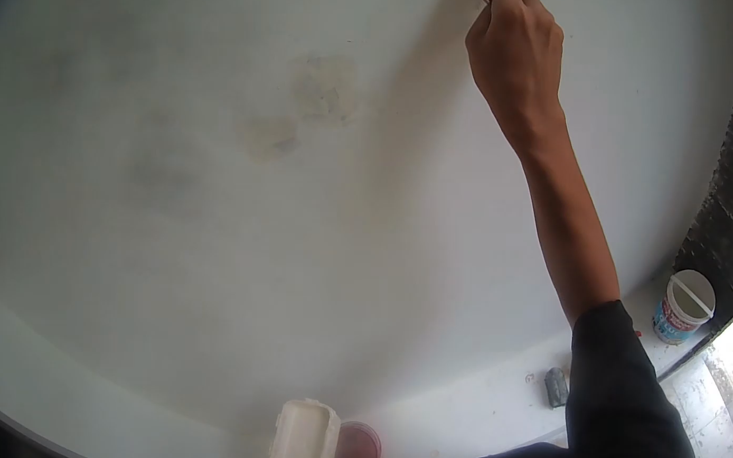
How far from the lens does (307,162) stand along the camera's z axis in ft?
1.158

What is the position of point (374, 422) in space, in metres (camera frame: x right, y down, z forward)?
(0.008, 0.593, 0.874)

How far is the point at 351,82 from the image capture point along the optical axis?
0.983 ft

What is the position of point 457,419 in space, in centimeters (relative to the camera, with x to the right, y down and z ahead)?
(25.2, 56.1, 80.7)

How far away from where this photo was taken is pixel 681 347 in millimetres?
616

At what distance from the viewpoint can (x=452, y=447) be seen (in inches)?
29.83

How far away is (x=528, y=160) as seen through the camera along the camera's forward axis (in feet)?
0.759

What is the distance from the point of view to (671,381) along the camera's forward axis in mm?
866

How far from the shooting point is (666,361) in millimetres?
610

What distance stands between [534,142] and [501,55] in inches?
2.82

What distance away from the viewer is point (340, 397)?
0.815 metres

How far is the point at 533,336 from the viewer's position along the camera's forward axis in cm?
81.9

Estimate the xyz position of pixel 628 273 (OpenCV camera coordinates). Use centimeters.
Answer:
(85.4, 13.3, 80.3)
